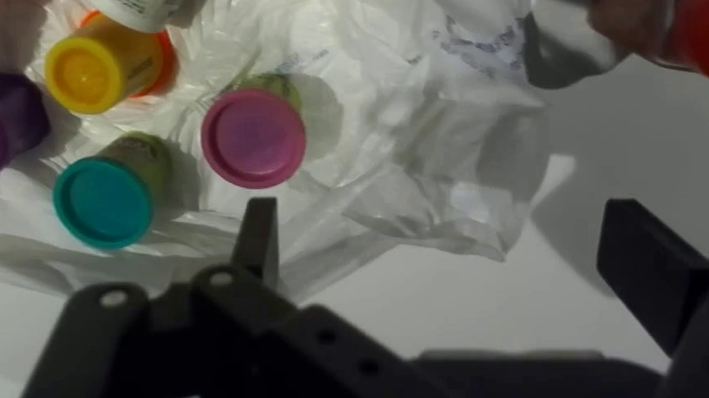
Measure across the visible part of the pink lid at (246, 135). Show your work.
True size ≈ 5.0 cm
Endpoints: (201, 146), (303, 123)
Size in pixels = √((303 − 201)² + (146 − 123)²) = 105 px
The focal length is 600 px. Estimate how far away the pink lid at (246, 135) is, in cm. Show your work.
Depth = focal length × true size ÷ size in pixels = 600 × 5.0 ÷ 105 = 28.6 cm
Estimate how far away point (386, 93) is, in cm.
32.1
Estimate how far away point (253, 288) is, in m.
0.113
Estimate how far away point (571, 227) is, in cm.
36.0
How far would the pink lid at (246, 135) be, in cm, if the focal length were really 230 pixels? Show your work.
Depth = focal length × true size ÷ size in pixels = 230 × 5.0 ÷ 105 = 11.0 cm
